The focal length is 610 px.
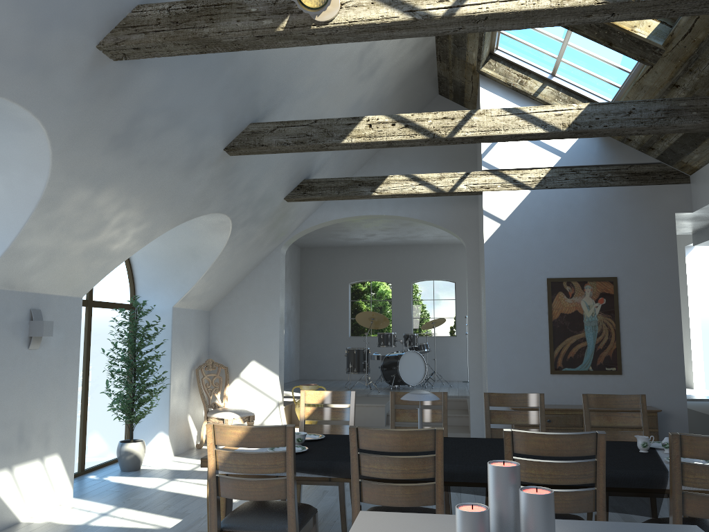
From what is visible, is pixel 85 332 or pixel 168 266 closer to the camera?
pixel 85 332

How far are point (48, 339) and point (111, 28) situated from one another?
288cm

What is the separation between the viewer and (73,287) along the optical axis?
215 inches

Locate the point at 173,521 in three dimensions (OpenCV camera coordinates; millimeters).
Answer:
(-1432, 2017, 4855)

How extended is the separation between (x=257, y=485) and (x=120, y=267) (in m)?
4.97

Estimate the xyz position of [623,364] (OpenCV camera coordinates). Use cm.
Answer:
(288, 105, 656)

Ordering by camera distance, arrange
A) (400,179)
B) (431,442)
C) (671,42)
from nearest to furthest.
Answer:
(431,442) → (671,42) → (400,179)

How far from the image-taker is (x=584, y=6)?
3.10 meters

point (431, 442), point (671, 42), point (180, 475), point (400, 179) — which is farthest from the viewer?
point (400, 179)

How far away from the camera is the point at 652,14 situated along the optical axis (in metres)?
3.17

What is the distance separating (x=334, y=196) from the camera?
730 centimetres

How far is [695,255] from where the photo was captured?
36.3 feet

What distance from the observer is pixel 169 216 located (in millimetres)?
5698

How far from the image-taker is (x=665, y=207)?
6.68 metres

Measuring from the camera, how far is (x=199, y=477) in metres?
6.36

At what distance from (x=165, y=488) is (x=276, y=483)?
10.8ft

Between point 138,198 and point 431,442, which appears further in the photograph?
point 138,198

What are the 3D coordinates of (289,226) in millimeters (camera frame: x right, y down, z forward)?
(-880, -532, 8351)

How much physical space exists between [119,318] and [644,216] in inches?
241

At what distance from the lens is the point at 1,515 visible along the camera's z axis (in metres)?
4.64

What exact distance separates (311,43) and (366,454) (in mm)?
2257

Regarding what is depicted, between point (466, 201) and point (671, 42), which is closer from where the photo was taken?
point (671, 42)

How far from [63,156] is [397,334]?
10021mm
